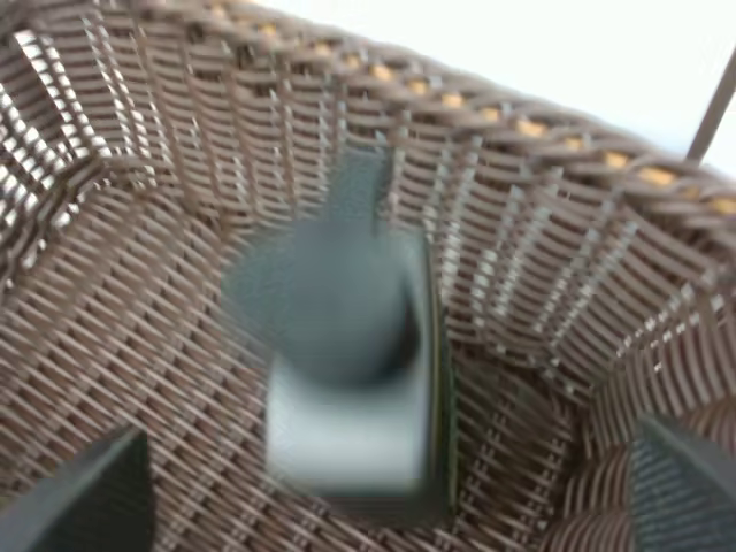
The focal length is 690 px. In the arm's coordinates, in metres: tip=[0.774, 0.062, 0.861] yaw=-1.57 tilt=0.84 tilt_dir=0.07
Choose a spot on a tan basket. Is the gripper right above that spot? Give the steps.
Tan basket: at (198, 125)
Spot straight below the gripper: (410, 537)
Gap right in the image ≈ -0.071 m
Gap up in the image ≈ 0.135 m
Image right, in the arm's axes = (cos(yaw), sin(yaw)) = (cos(-1.57), sin(-1.57)) = (0.001, -1.000)
Image up, in the arm's axes = (-sin(yaw), cos(yaw)) = (1.000, 0.001)
Move = gap right * image right + gap up * image up = -0.071 * (0.001, -1.000) + 0.135 * (1.000, 0.001) = (0.135, 0.071) m
Target = tip + move = (0.774, 0.062) + (0.135, 0.071) = (0.909, 0.133) m
Length of the move = sqrt(0.135^2 + 0.071^2) = 0.153 m
Lined up (within 0.02 m)? 0.153 >= 0.02, so no
